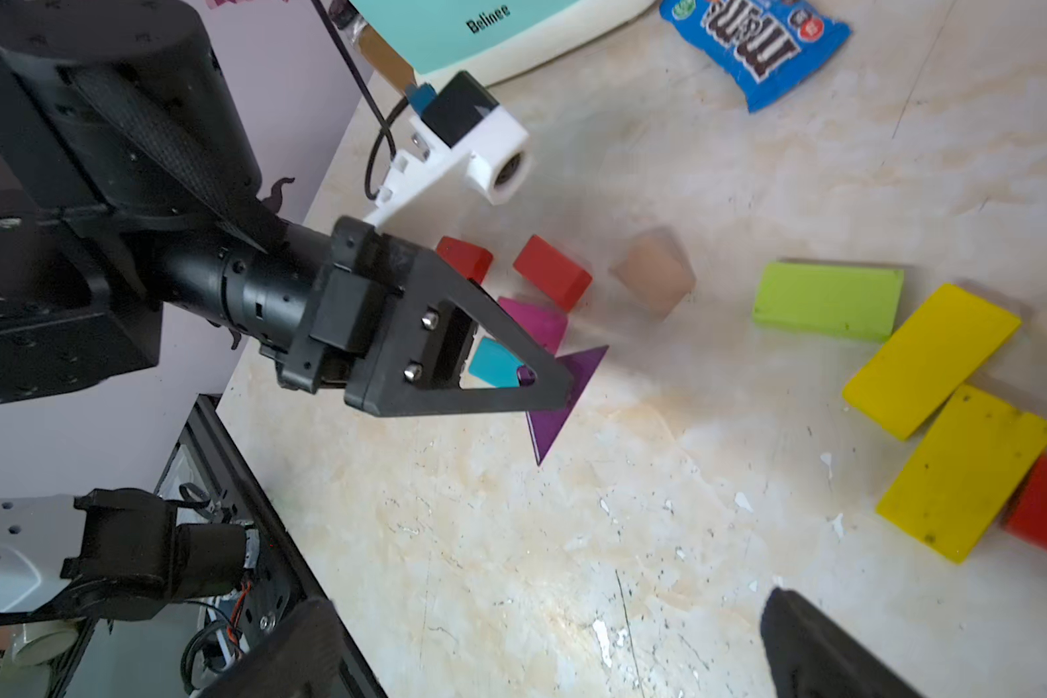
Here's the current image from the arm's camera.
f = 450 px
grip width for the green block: 3.3 cm
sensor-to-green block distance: 21.8 cm
